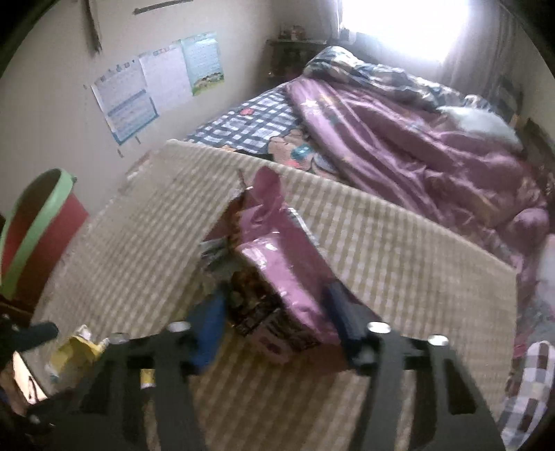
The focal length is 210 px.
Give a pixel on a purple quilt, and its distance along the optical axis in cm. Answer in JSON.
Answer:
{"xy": [399, 138], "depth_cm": 73.4}

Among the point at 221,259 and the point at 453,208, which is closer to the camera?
the point at 221,259

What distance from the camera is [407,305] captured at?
138mm

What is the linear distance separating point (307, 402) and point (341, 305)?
8.2 cm

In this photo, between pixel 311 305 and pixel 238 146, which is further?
pixel 238 146

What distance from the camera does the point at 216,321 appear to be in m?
0.082

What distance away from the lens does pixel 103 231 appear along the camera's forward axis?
0.612 feet

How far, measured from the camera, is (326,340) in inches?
3.64

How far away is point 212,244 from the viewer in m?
0.120

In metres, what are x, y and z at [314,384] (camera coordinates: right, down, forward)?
(0.024, 0.099, 0.113)

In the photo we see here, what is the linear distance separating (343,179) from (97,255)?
0.705 meters

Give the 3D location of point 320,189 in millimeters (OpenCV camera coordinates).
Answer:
(41, -43, 201)

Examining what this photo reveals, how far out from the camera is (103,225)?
0.191m

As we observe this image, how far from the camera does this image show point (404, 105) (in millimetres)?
938

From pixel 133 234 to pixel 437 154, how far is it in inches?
37.43

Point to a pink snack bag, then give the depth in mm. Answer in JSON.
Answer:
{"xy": [277, 270], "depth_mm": 100}

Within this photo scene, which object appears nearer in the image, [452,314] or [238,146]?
[452,314]

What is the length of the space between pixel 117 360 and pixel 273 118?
1070mm

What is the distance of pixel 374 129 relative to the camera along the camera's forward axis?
80.4 centimetres
